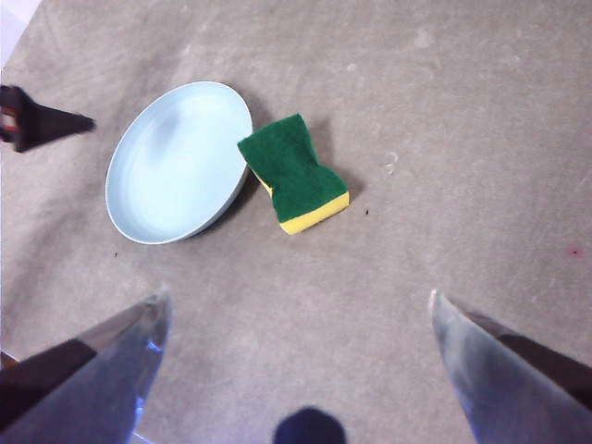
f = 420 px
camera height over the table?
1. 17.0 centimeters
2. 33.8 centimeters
2. 33.8 centimeters
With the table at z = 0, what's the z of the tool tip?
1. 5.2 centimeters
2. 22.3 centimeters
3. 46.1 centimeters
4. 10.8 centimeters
2. 22.3 centimeters
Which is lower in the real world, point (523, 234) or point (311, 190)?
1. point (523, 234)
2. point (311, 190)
1. point (523, 234)
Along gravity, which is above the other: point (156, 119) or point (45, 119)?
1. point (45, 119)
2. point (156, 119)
1. point (45, 119)
